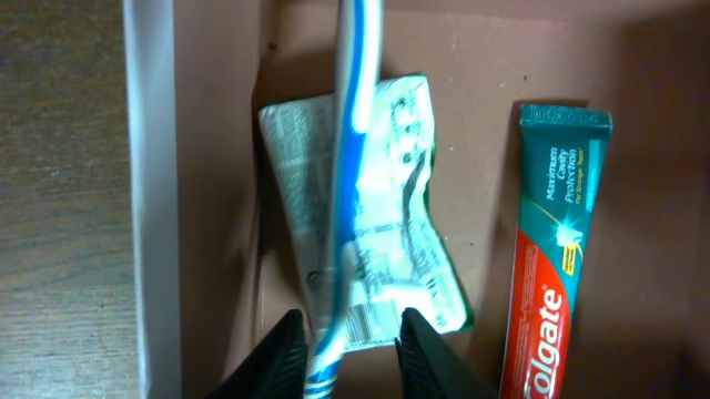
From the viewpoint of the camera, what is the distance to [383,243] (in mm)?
113

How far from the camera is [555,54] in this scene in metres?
0.143

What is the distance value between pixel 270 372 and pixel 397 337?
0.063m

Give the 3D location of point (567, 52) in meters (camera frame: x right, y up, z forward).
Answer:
(0.085, 0.059, 0.143)

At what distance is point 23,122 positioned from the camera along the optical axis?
0.435 feet

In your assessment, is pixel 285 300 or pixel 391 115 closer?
pixel 391 115

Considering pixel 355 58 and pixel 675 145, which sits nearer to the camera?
pixel 355 58

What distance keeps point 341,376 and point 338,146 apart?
3.93 inches

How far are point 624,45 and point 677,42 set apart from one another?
0.88 inches

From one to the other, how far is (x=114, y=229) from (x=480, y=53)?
0.159 meters

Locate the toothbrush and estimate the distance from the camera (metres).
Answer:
(354, 132), 0.104 metres

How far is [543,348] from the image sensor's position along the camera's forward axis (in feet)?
0.448

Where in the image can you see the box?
[150,222]

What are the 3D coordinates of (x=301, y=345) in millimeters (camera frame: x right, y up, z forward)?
(-13, -35, 88)

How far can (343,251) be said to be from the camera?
111 millimetres

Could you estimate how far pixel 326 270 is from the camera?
0.112 meters

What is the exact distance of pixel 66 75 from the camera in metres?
0.132

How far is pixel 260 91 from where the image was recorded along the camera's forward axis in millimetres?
136

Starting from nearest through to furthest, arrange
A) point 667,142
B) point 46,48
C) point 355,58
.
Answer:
point 355,58 < point 46,48 < point 667,142
